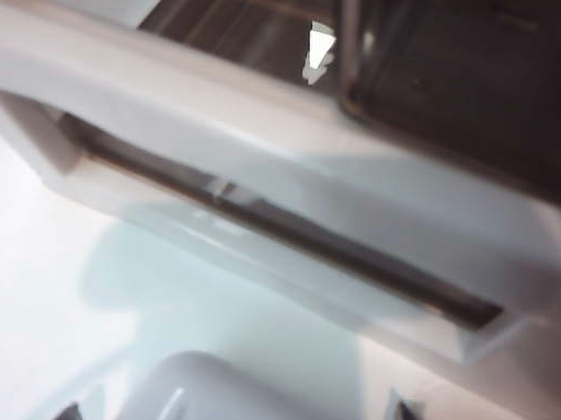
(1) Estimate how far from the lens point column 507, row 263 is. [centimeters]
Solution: 6.1 centimeters
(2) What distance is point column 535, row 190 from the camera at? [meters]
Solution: 0.060 meters
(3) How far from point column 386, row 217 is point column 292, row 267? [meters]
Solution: 0.050 meters
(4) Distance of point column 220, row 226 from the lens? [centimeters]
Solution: 11.8 centimeters
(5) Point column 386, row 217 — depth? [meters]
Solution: 0.066 meters
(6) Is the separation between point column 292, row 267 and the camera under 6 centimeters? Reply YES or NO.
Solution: NO
